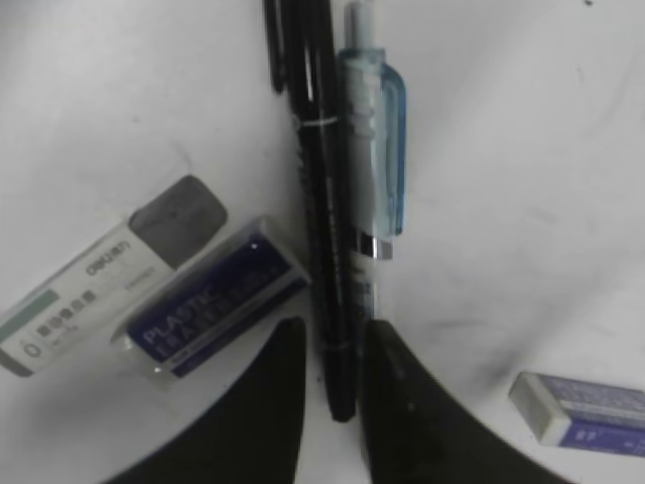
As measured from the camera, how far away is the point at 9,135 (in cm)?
11.2

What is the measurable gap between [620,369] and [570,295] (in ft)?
0.12

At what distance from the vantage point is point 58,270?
4.86 inches

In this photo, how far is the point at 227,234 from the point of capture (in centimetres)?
12.6

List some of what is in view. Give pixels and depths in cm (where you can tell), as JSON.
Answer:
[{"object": "clear blue pen", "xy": [373, 151]}, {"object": "blue eraser", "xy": [213, 308], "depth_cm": 12.3}, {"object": "black pen", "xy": [320, 202], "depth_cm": 11.5}, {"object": "grey-white eraser", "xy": [92, 287], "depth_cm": 11.7}]

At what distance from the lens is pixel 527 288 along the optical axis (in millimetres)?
144

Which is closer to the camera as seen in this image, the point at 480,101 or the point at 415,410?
the point at 415,410

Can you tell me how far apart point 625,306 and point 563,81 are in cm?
7.3

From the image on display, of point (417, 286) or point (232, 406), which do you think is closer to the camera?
point (232, 406)

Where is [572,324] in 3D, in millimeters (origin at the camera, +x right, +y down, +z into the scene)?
(76, 30, 151)

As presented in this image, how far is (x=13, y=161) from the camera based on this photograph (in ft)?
0.37

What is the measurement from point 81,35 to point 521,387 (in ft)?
0.50

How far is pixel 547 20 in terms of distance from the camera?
0.384 feet

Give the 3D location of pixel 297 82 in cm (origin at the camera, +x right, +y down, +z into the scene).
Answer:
(-0.5, -3.0, 10.5)

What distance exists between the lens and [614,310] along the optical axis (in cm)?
15.1

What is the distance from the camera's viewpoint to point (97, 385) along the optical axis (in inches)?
5.43

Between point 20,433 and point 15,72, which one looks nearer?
point 15,72

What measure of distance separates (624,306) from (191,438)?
13.5 cm
